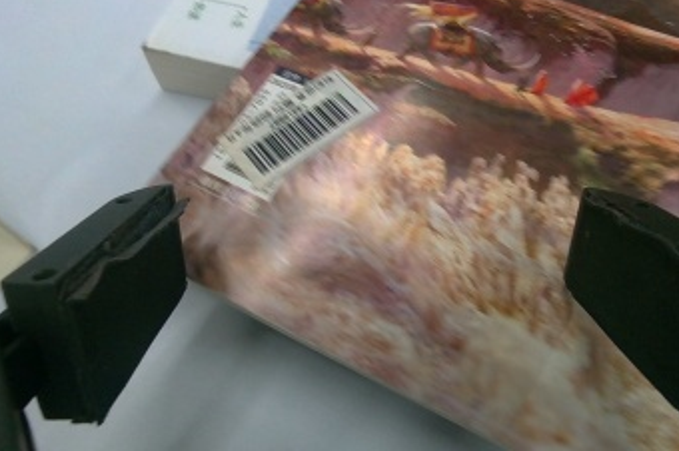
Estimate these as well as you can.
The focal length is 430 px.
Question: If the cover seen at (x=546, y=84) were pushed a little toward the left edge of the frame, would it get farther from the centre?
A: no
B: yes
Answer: A

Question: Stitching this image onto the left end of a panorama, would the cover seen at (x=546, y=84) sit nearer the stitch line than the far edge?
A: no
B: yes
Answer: B

